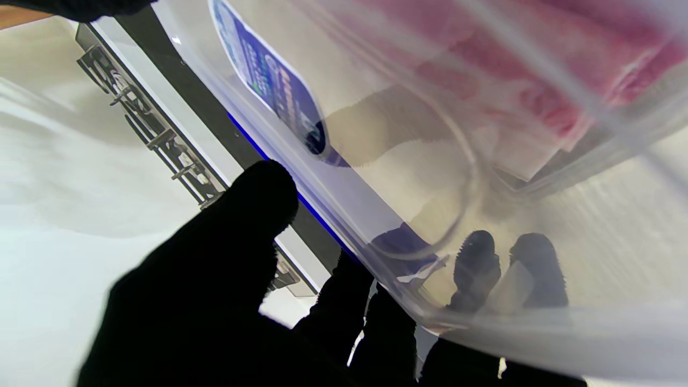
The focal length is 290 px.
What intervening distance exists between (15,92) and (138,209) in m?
0.213

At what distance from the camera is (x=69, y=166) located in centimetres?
36.0

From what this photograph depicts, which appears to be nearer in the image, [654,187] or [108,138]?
[654,187]

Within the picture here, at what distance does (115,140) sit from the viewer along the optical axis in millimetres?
387

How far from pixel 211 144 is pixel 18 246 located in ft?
0.777

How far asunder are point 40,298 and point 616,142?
0.496 metres

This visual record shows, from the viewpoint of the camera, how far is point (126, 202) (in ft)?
1.211

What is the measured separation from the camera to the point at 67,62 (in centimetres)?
39.3

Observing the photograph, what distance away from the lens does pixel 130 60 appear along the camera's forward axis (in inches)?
16.38

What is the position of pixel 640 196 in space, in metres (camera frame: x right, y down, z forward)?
(0.095, 0.001, 0.095)

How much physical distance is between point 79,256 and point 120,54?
28.2 centimetres

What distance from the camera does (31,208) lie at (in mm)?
335

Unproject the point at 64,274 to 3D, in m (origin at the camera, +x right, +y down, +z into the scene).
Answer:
(-0.325, 0.091, 0.327)

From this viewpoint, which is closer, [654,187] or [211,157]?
[654,187]

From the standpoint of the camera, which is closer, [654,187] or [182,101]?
[654,187]

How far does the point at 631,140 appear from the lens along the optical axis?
90 millimetres

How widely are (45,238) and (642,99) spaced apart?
0.506 meters

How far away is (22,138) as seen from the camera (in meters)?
0.350

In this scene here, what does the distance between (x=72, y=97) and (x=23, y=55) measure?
0.083 metres

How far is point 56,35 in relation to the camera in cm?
39.8

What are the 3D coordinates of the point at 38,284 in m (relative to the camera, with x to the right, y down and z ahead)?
(-0.345, 0.098, 0.317)
